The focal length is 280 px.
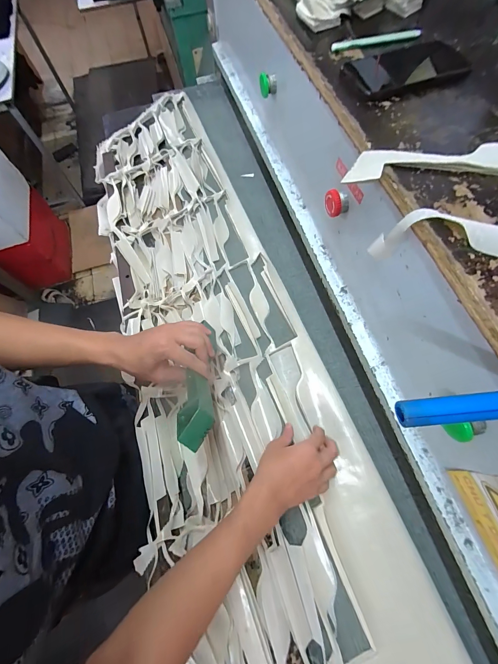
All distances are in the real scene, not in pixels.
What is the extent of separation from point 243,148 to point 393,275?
2.109 feet

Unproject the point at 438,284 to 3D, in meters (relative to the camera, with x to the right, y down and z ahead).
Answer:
(0.195, -0.050, 0.296)

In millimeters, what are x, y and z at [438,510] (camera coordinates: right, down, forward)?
(250, 235, 389)

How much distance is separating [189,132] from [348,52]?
1.837 feet

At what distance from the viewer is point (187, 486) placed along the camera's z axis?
0.480m

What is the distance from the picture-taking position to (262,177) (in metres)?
0.722

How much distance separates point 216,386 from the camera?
50.4 centimetres

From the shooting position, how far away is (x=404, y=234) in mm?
305

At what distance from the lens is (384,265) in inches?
14.61

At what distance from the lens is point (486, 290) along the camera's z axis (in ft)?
0.833

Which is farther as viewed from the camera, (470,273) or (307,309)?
(307,309)

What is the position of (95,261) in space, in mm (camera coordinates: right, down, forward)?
(-1130, -528, 2040)

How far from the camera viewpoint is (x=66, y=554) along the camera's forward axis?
0.973 feet

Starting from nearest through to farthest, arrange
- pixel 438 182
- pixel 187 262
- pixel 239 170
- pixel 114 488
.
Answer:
pixel 438 182 < pixel 114 488 < pixel 187 262 < pixel 239 170

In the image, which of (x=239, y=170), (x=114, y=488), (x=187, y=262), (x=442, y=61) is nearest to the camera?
(x=114, y=488)

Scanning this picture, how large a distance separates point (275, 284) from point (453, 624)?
588mm

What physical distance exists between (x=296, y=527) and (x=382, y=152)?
1.740 feet

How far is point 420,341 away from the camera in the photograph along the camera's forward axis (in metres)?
0.352

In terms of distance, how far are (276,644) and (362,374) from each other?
1.348 ft

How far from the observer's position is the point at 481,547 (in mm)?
367

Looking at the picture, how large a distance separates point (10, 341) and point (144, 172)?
0.594 metres

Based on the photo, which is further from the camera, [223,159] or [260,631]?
[223,159]

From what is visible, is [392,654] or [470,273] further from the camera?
[392,654]
